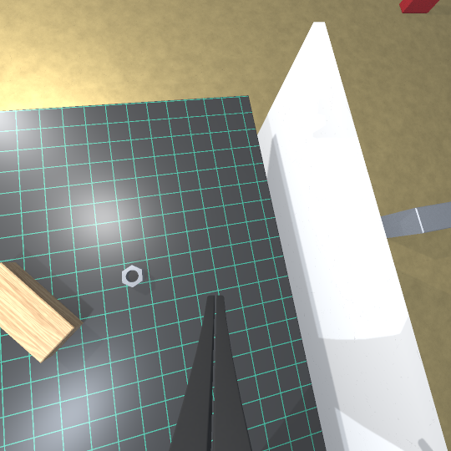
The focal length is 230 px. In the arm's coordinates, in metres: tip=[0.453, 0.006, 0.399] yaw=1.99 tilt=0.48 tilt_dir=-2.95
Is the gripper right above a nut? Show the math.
Nut: pixel (126, 278)
Going straight down, the gripper lands at: (198, 273)
Error right in the picture ≈ -0.120 m
Error up in the picture ≈ -0.006 m
Picture right, in the arm's axes = (cos(yaw), sin(yaw)) = (cos(1.99), sin(1.99)) = (-0.407, 0.913)
Picture up, in the arm's axes = (-sin(yaw), cos(yaw)) = (-0.913, -0.407)
Move = error right × picture right + error up × picture up = -0.120 × (-0.407, 0.913) + (-0.006) × (-0.913, -0.407) = (0.054, -0.107) m
Target = tip + move = (0.453, 0.006) + (0.054, -0.107) = (0.507, -0.101) m
Distance to move = √(0.054² + (-0.107)²) = 0.120 m
Lined up (within 0.02 m)? 0.120 ≥ 0.02, so no
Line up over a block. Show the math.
Block: pixel (24, 310)
Going straight down, the gripper lands at: (198, 273)
Error right in the picture ≈ -0.256 m
Error up in the picture ≈ -0.048 m
Picture right, in the arm's axes = (cos(yaw), sin(yaw)) = (cos(1.99), sin(1.99)) = (-0.407, 0.913)
Picture up, in the arm's axes = (-sin(yaw), cos(yaw)) = (-0.913, -0.407)
Move = error right × picture right + error up × picture up = -0.256 × (-0.407, 0.913) + (-0.048) × (-0.913, -0.407) = (0.148, -0.214) m
Target = tip + move = (0.453, 0.006) + (0.148, -0.214) = (0.601, -0.208) m
Distance to move = √(0.148² + (-0.214)²) = 0.260 m
Lined up already (within 0.02 m)? 0.260 ≥ 0.02, so no
